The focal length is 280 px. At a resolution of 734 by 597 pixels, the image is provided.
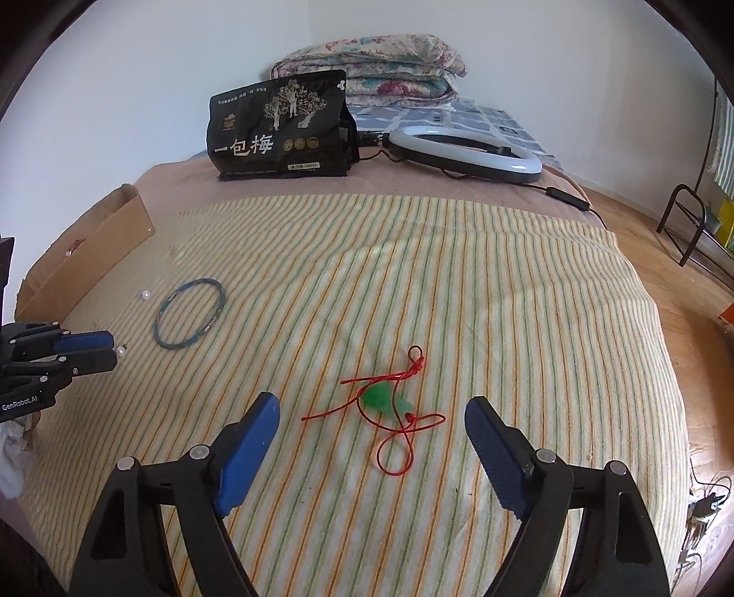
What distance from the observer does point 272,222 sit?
263 mm

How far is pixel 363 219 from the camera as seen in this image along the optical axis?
0.25 m

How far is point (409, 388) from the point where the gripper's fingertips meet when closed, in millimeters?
28

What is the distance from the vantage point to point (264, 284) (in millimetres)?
204

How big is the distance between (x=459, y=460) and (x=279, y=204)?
298 millimetres

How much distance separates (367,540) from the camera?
0.10m

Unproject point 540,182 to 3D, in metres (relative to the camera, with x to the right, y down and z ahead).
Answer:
(0.257, -0.205, 0.330)

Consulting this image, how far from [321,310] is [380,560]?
15.2 centimetres

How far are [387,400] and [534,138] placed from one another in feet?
5.41

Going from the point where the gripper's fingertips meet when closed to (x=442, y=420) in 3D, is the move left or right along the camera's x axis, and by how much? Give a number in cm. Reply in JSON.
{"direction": "right", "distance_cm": 3.6}

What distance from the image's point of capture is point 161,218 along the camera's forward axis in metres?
0.32

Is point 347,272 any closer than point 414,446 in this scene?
No

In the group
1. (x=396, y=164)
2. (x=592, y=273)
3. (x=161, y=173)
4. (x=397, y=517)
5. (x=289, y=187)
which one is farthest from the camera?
(x=161, y=173)

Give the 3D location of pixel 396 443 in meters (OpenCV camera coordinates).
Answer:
(0.014, 0.061, 0.130)

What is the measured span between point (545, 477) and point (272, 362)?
150 mm

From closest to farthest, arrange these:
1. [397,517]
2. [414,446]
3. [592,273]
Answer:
[397,517], [414,446], [592,273]

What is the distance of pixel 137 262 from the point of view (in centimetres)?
25.2

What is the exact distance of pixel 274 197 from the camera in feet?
0.97

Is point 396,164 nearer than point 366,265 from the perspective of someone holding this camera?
No

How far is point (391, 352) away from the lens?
0.534 ft

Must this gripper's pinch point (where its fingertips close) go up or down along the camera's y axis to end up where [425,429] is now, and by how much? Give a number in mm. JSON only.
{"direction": "down", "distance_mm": 19}

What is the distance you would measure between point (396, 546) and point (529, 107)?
169.6 cm

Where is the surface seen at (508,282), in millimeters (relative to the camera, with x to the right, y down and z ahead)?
(106, -28, 193)

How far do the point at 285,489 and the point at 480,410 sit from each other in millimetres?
99

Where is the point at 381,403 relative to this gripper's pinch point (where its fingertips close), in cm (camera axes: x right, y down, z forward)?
(0.6, 0.7, 1.4)

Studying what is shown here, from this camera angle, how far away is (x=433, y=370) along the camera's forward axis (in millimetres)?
154
